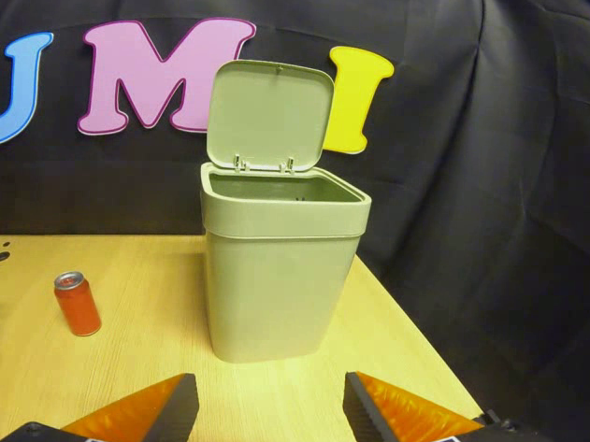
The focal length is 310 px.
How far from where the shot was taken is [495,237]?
698 mm

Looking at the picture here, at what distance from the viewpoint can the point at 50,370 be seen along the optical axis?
296mm

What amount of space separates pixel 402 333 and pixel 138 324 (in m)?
0.515

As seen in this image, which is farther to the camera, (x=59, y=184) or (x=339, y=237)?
(x=59, y=184)

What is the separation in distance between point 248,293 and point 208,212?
5.12 inches

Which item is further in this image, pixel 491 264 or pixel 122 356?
pixel 491 264

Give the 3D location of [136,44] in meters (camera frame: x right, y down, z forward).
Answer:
(-0.301, -0.422, 0.443)

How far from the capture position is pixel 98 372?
1.085 feet

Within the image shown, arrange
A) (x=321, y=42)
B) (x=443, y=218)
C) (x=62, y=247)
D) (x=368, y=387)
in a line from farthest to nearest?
(x=443, y=218) > (x=62, y=247) > (x=321, y=42) > (x=368, y=387)

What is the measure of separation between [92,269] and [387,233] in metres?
0.849

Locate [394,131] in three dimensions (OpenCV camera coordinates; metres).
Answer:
(0.259, -0.269, 0.724)

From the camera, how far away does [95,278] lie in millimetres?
556

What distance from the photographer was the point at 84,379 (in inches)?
12.09

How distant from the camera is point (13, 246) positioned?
59.1cm

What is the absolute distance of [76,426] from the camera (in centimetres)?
6.3

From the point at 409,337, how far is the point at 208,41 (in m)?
0.792

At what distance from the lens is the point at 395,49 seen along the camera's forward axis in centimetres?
59.0
